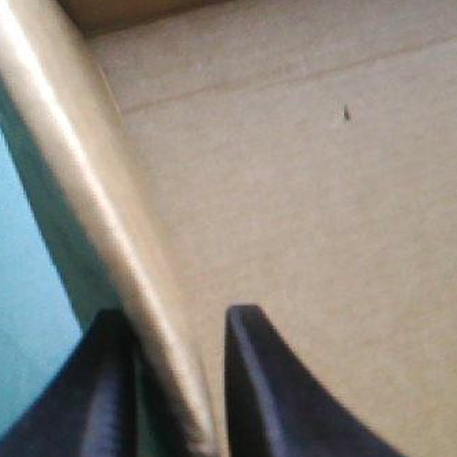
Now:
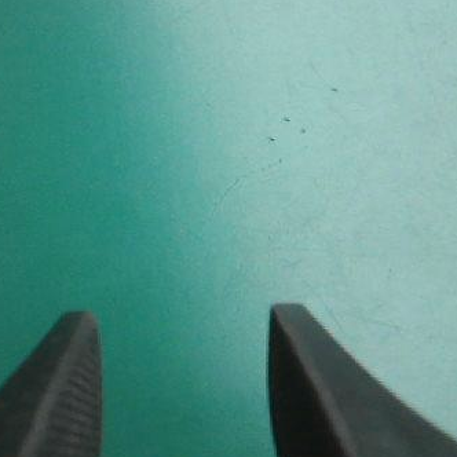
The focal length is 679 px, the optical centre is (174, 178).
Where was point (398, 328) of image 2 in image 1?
out of view
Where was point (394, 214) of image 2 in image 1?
out of view
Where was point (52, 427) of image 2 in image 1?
on the gripper
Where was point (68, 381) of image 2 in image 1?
on the gripper
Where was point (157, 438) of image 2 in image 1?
out of view
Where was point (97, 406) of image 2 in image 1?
on the gripper
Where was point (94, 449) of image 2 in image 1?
on the gripper
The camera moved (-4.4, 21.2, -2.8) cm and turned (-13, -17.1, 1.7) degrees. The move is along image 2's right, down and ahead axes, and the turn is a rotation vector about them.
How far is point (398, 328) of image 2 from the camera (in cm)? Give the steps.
In image 1: out of view, so can't triangulate
Depth by eye ≈ 31.0 cm
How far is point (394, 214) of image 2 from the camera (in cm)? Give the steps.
In image 1: out of view, so can't triangulate
Depth by eye ≈ 32.5 cm
